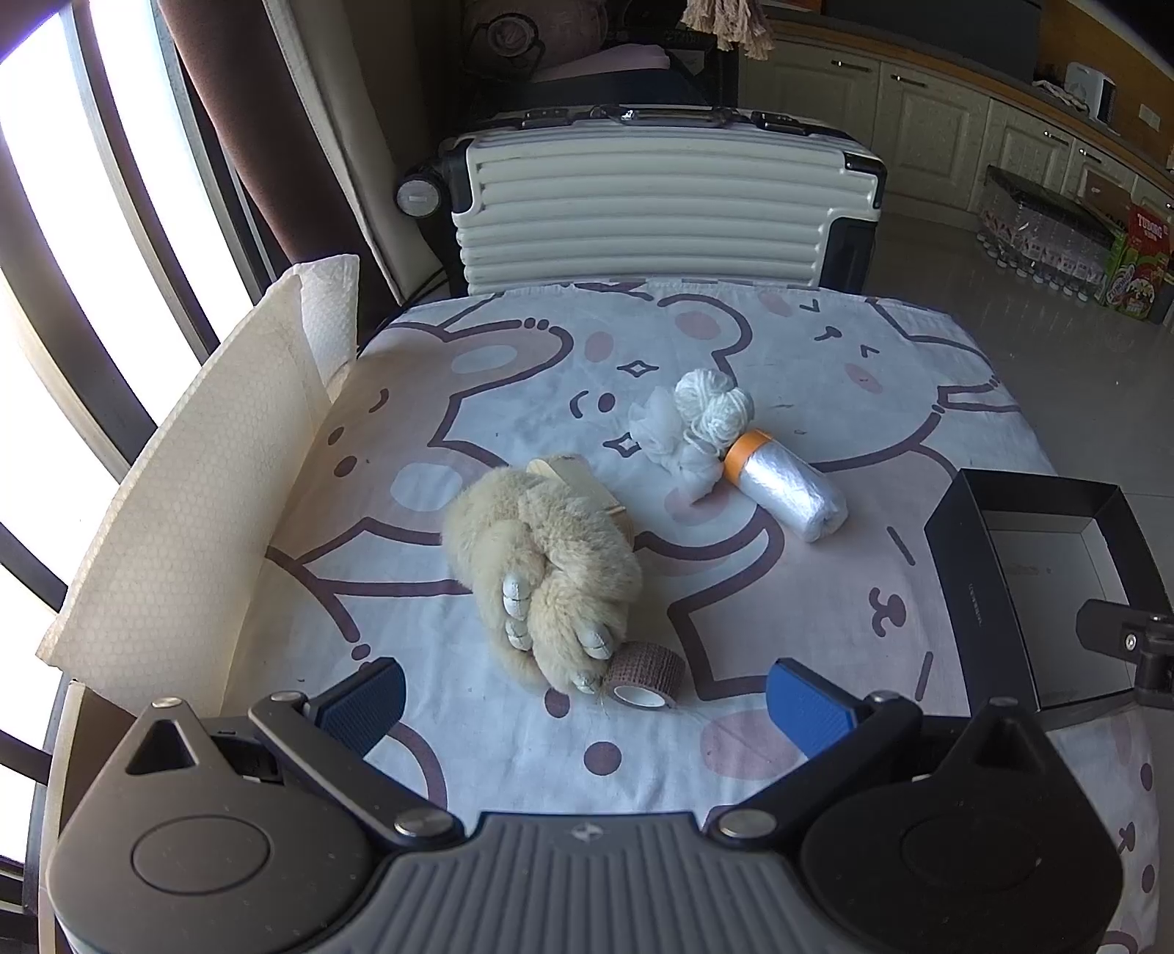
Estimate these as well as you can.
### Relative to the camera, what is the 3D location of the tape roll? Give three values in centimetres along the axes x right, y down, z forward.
(3.3, 7.4, 28.0)

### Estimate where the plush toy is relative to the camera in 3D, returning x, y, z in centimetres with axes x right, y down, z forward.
(-1.9, 1.6, 28.8)

